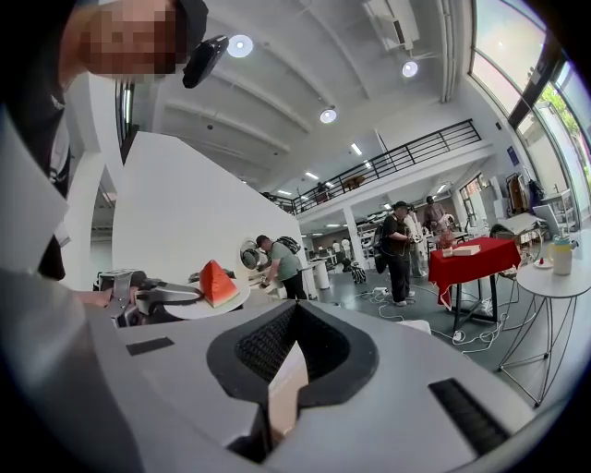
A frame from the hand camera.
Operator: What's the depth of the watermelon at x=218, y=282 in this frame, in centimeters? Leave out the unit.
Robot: 19.5
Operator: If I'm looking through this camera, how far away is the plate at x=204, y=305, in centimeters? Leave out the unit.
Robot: 17.5
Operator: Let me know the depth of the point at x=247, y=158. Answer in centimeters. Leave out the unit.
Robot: 601.4
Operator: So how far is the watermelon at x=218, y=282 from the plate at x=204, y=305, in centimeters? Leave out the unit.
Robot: 4.3
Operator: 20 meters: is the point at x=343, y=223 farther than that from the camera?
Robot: No
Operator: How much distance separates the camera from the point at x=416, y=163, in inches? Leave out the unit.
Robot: 123.0
